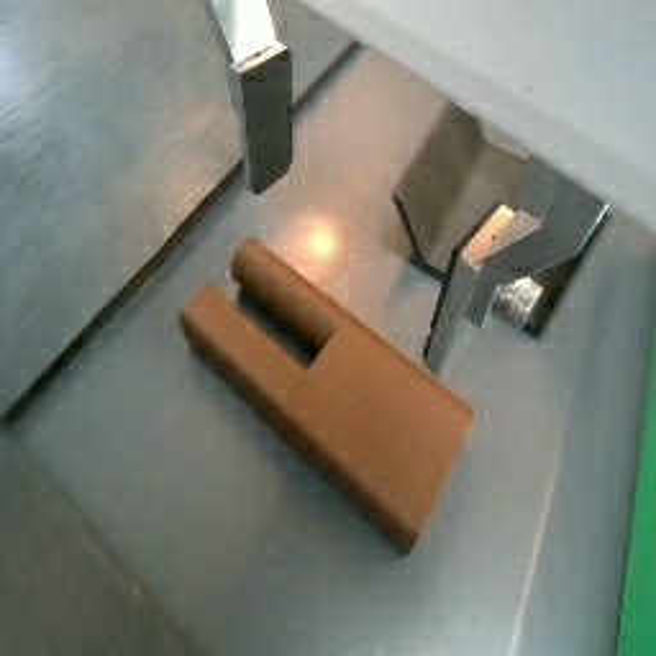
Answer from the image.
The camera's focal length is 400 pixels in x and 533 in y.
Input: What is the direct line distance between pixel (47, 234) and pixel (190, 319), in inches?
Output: Roughly 3.6in.
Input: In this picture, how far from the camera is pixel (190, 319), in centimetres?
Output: Depth: 21.9cm.
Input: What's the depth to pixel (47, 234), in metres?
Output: Estimated at 0.224m.
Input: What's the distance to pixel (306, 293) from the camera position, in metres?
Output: About 0.227m from the camera.
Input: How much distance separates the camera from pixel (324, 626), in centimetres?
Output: 17.4cm.
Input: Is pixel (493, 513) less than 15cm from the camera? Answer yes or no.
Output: no
